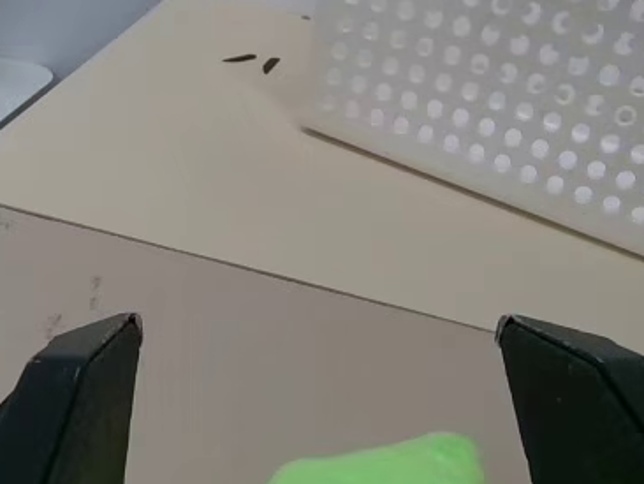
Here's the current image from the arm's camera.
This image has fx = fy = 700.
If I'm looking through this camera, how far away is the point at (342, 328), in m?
0.283 m

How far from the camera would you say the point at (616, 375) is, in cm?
7.8 cm

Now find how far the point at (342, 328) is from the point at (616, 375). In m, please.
0.208 m

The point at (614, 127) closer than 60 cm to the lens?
yes

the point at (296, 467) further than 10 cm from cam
yes

